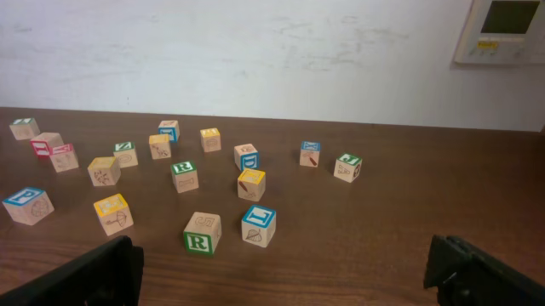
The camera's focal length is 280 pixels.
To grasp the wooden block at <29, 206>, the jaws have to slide left.
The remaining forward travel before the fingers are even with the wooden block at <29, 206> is 19.2 cm.
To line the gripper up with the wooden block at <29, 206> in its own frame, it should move 28.4 cm left and 12.1 cm down.
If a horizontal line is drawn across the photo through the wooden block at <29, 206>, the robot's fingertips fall below it.
